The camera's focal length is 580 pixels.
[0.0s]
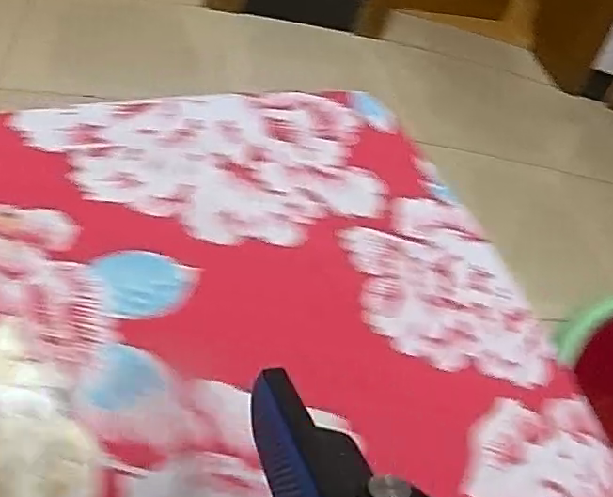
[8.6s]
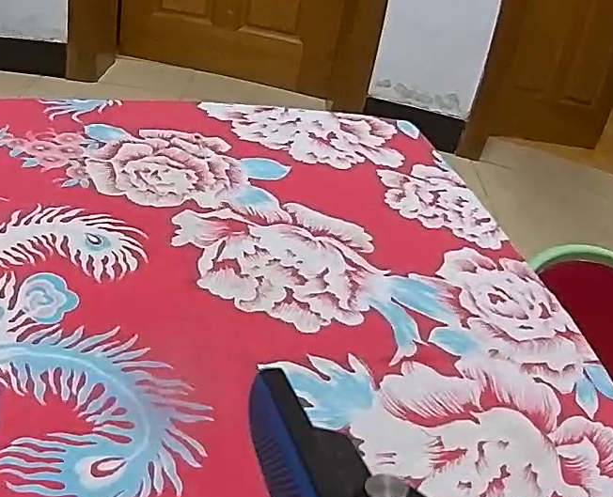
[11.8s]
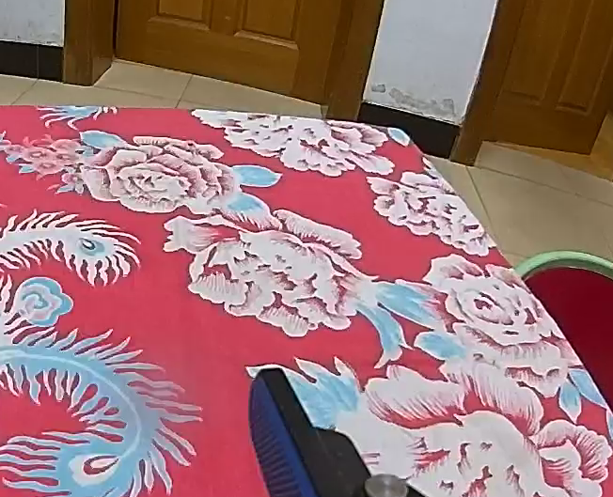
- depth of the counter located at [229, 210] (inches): 16
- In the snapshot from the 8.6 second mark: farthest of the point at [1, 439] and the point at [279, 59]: point at [279, 59]
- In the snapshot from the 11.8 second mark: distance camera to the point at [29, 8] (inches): 64
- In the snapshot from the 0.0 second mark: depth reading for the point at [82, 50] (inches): 48
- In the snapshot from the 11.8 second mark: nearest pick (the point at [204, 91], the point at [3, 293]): point at [3, 293]
